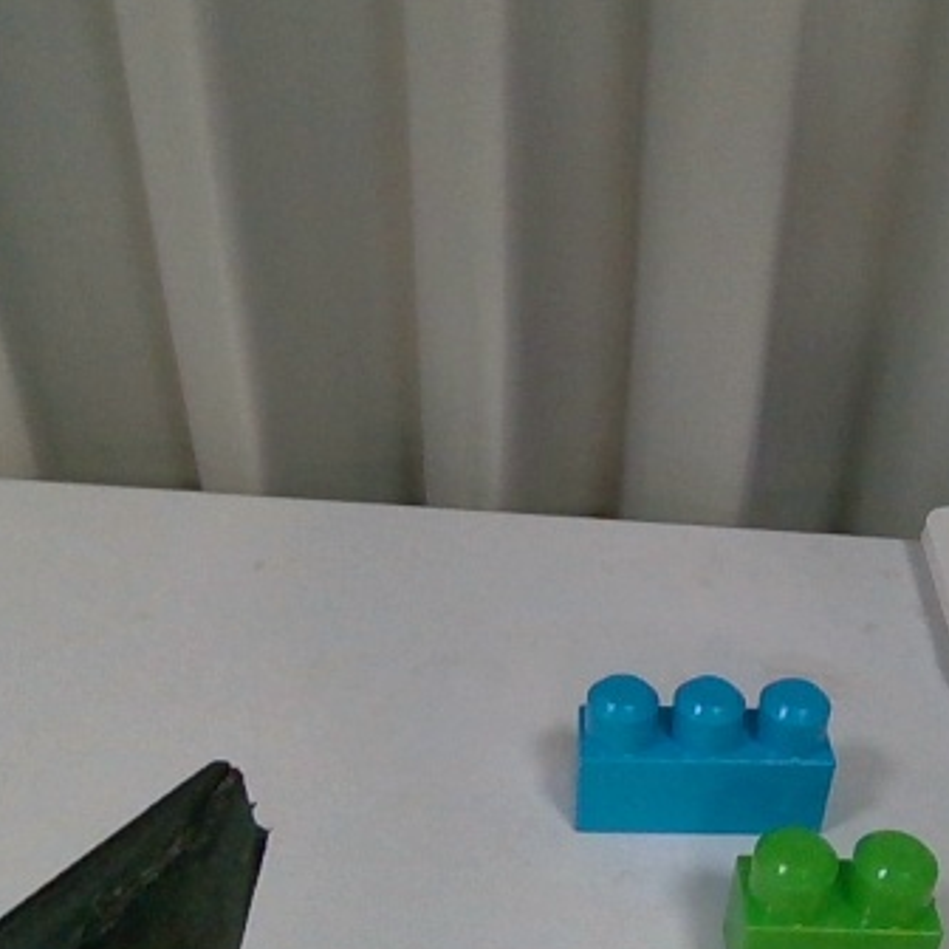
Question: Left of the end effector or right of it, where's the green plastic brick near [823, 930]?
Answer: Right, no doubt.

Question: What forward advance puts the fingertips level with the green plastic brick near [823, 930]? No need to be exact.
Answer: 0.18 metres ahead.

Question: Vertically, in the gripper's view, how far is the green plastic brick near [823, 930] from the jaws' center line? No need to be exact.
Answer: The green plastic brick near [823, 930] is 0.20 metres down.

